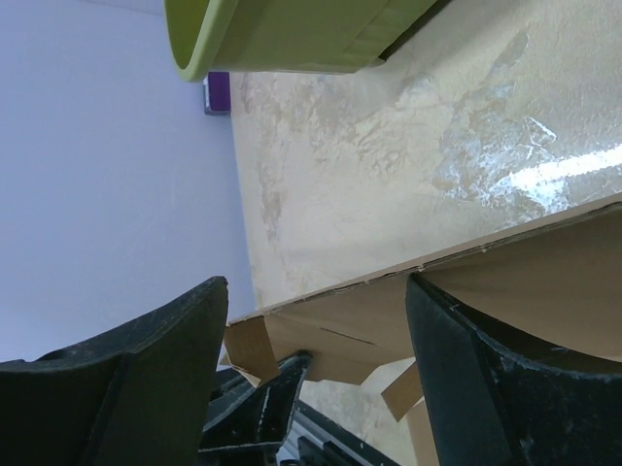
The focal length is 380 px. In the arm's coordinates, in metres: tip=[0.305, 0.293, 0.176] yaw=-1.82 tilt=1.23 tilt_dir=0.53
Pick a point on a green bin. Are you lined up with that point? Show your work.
Green bin: at (314, 36)
Going straight down, the gripper lands at: (372, 277)
Error right in the picture ≈ -0.114 m
Error up in the picture ≈ 0.137 m
Picture right, in the arm's axes = (cos(yaw), sin(yaw)) = (cos(-1.82), sin(-1.82)) = (-0.247, -0.969)
Picture up, in the arm's axes = (-sin(yaw), cos(yaw)) = (0.969, -0.247)
Move = error right × picture right + error up × picture up = -0.114 × (-0.247, -0.969) + 0.137 × (0.969, -0.247) = (0.161, 0.077) m
Goal = tip + move = (0.305, 0.293) + (0.161, 0.077) = (0.466, 0.370) m
Distance to move = √(0.161² + 0.077²) = 0.178 m
Lined up (within 0.02 m)? 0.178 ≥ 0.02, so no
